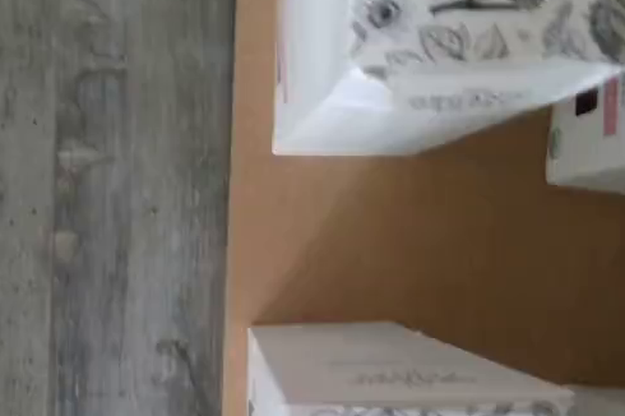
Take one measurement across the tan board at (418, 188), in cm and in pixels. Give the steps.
True size: about 16.1 cm
Endpoints: (231, 184), (585, 192)
Apparent size = sqrt((585 - 231)^2 + (192 - 184)^2) = 354 px
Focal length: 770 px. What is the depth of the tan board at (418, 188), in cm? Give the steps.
Depth = focal length * true size / apparent size = 770 * 16.1 / 354 = 35.0 cm
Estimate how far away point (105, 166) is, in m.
0.420
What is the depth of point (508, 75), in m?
0.176
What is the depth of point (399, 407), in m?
0.164
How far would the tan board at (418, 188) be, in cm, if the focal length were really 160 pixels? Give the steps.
Depth = focal length * true size / apparent size = 160 * 16.1 / 354 = 7.3 cm
